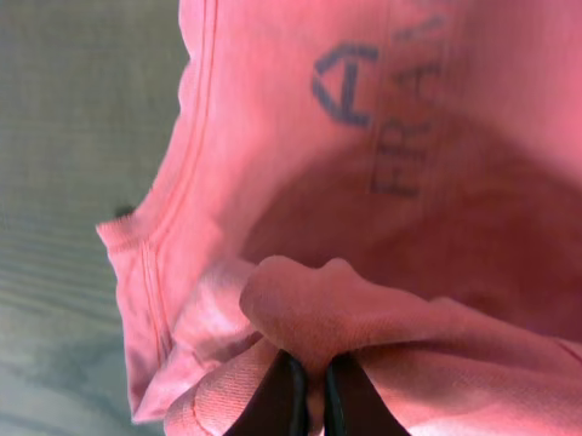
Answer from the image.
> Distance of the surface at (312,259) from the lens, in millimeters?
200
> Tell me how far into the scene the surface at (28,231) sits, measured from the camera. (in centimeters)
23.9
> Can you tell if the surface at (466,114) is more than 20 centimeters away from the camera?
no
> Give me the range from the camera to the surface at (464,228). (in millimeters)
180
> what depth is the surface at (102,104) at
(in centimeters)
21.8
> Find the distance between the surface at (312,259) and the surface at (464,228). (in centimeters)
7.5
